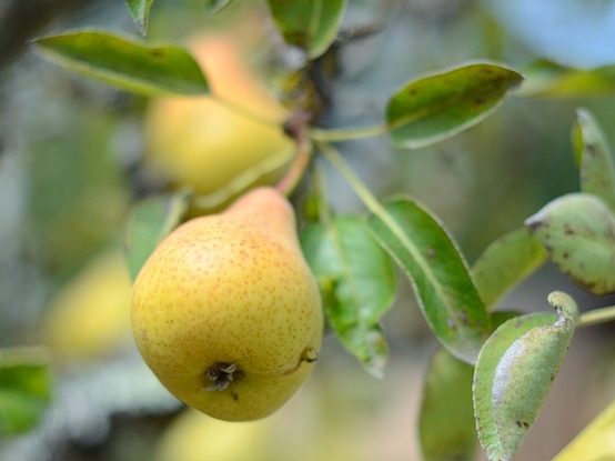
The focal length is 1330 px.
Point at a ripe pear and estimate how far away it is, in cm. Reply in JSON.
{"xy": [231, 309], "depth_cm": 44.0}
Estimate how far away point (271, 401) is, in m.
0.468
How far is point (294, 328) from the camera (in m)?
0.454
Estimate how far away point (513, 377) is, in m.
0.423
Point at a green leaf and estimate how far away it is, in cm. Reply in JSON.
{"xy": [518, 377], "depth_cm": 42.4}
